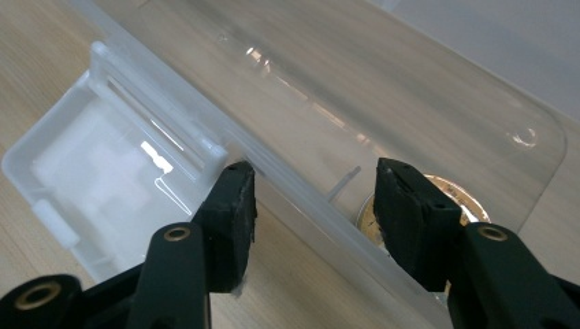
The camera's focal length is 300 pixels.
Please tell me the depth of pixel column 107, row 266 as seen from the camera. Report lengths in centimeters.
Around 16.6cm

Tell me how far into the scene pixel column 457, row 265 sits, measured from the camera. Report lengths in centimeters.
Around 7.1cm

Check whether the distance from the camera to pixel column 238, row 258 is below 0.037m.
No

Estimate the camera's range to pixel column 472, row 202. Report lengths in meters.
Around 0.182m

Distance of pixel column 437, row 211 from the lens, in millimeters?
Around 70mm

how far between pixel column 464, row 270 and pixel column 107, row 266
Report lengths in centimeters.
Around 17.6cm

